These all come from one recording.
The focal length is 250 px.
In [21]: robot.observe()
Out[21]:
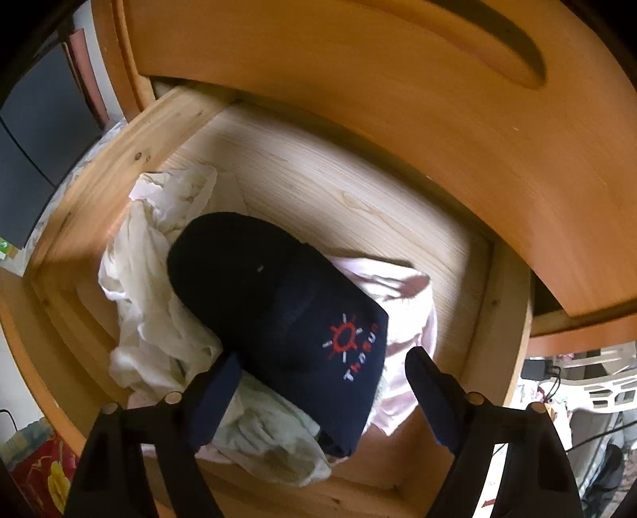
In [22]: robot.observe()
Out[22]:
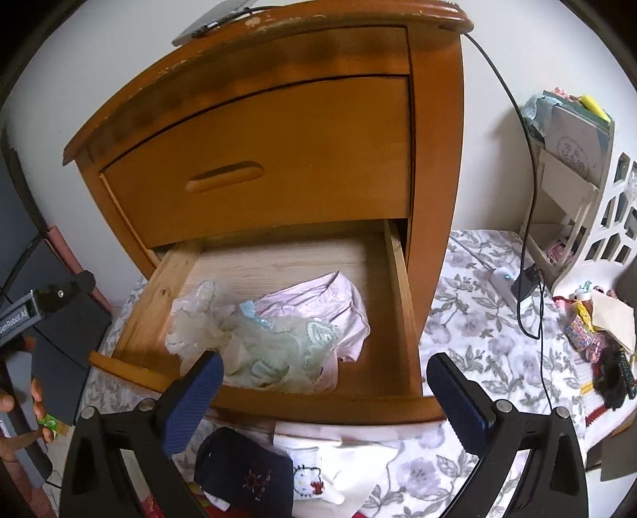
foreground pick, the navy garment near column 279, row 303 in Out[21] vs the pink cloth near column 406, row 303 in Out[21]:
the navy garment
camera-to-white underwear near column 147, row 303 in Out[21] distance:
0.119 metres
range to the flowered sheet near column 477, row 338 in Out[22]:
0.403 metres
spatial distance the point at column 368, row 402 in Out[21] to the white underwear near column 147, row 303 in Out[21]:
0.144 metres
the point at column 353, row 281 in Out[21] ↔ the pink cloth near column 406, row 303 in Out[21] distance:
0.045 metres
